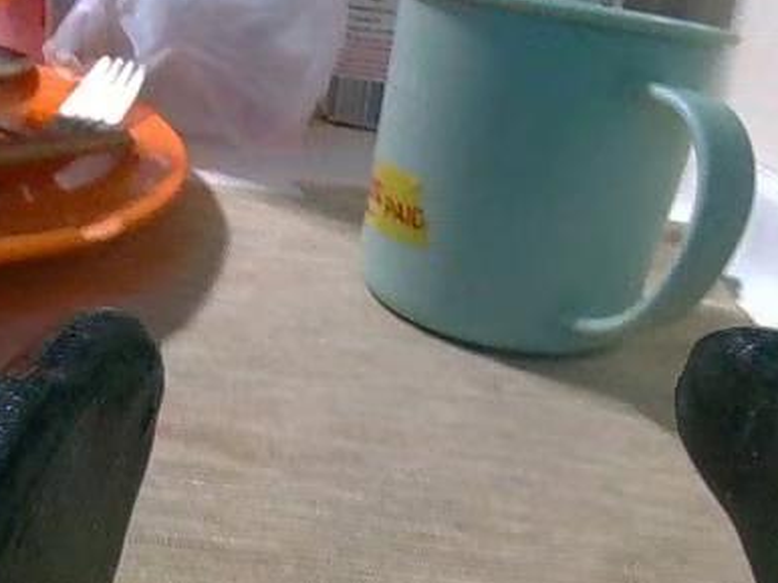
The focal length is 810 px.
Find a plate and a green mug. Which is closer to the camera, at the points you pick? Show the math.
Plate: at (63, 206), depth ≈ 22.2 cm
Green mug: at (541, 120), depth ≈ 17.4 cm
Comparison: 17.4 < 22.2
Closer to the camera: green mug
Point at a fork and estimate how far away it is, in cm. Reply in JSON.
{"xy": [85, 126], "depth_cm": 26.7}
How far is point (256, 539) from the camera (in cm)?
12.4
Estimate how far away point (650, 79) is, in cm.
16.7
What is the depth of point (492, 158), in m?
0.181
